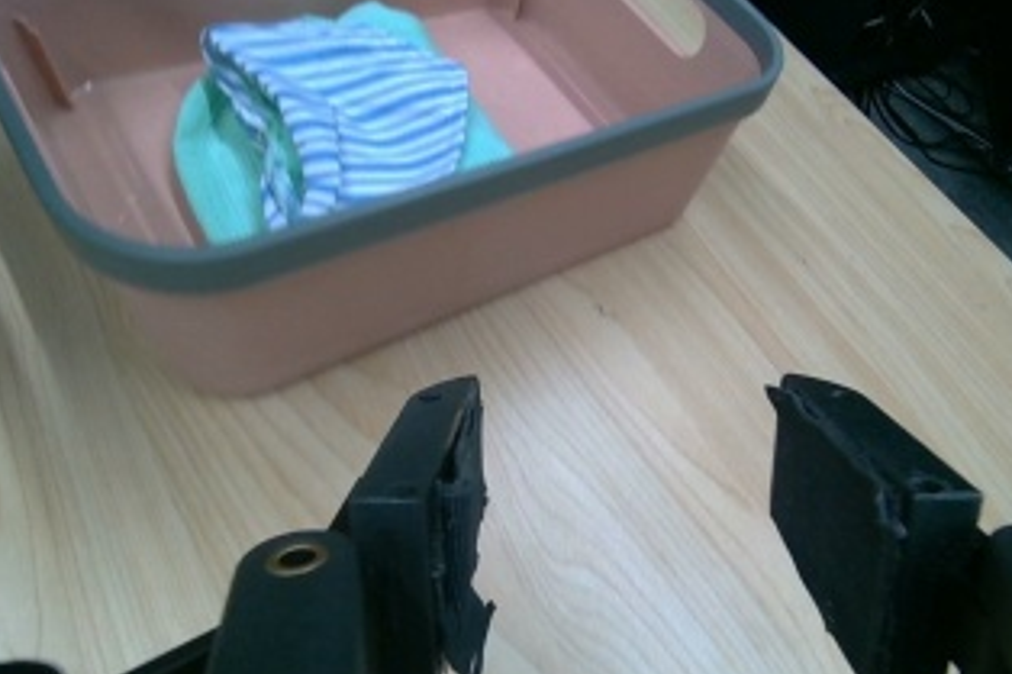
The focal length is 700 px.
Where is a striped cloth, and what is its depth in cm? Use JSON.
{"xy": [349, 101], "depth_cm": 29.4}
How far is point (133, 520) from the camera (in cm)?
22.5
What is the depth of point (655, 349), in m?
0.308
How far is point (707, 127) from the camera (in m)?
0.268
